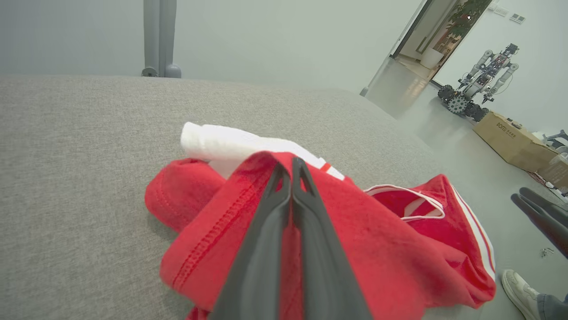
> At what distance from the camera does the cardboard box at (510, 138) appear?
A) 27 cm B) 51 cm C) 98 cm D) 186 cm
D)
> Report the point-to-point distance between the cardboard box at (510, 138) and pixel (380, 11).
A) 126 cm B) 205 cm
B)
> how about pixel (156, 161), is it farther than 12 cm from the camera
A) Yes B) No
A)
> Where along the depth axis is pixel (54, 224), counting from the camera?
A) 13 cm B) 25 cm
A)
